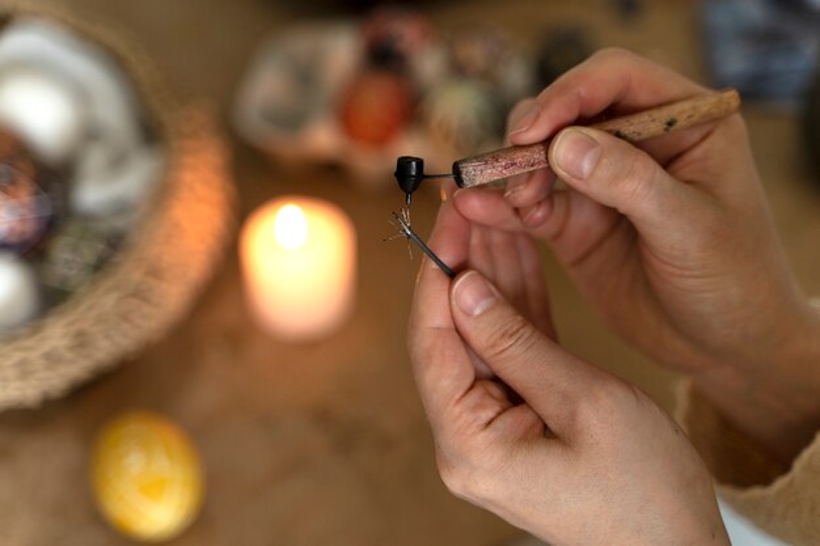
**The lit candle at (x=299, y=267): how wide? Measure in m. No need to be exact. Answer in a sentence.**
The real width of the lit candle at (x=299, y=267) is roughly 0.05 meters.

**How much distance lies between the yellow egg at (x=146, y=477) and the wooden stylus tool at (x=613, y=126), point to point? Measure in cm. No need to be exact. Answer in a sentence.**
The distance separating the yellow egg at (x=146, y=477) and the wooden stylus tool at (x=613, y=126) is roughly 23 centimeters.

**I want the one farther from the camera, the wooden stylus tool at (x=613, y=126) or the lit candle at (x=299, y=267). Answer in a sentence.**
Comparing the wooden stylus tool at (x=613, y=126) with the lit candle at (x=299, y=267), the object at greater depth is the lit candle.

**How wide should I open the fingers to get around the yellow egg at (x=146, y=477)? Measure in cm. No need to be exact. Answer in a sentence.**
The real-world width of the yellow egg at (x=146, y=477) is close to 4 centimeters.

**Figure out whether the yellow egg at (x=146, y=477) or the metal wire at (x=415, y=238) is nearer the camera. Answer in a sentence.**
Comparing how far the metal wire at (x=415, y=238) and the yellow egg at (x=146, y=477) are from the camera, the nearer is the metal wire.

